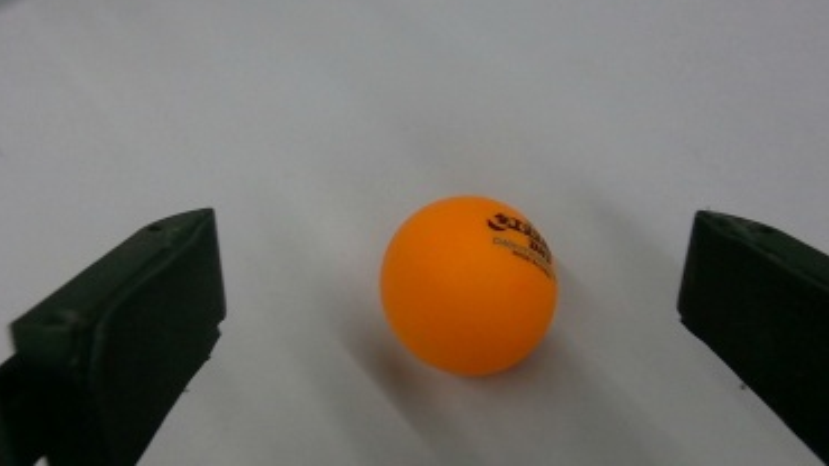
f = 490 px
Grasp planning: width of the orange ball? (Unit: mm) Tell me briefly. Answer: 38 millimeters, roughly.
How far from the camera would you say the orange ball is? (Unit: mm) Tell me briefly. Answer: 96 millimeters or so.
